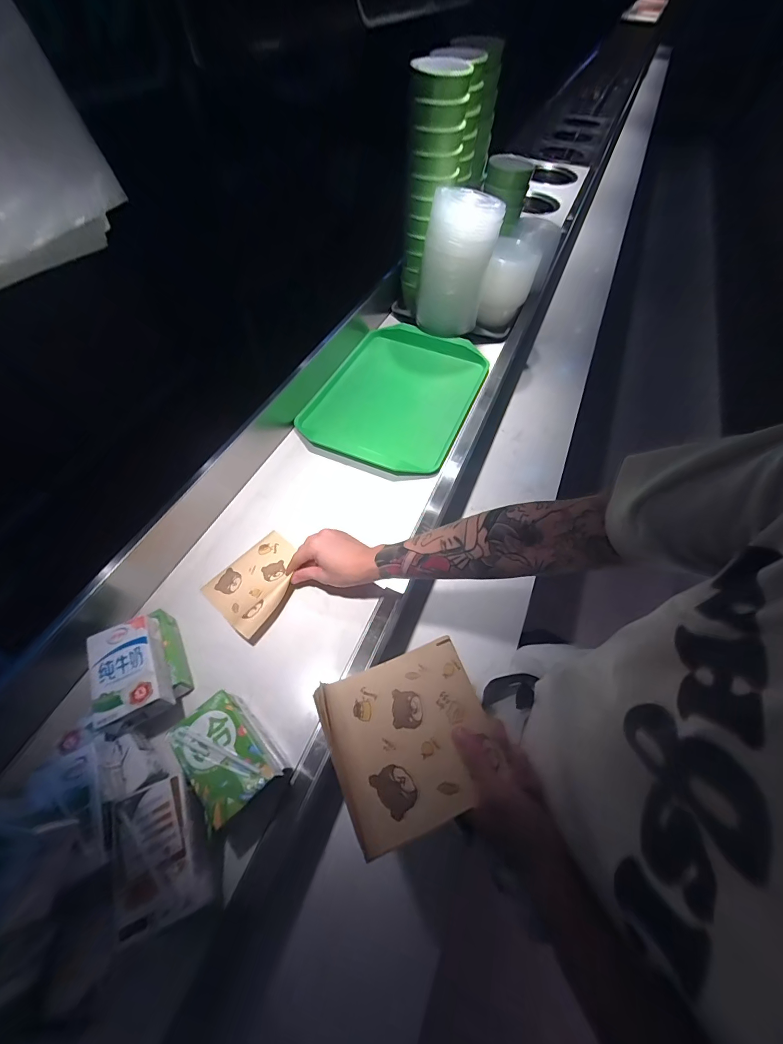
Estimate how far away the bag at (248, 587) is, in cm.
56.0
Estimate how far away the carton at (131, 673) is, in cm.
44.0
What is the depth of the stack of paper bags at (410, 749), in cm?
34.8
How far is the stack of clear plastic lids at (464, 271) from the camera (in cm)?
82.4
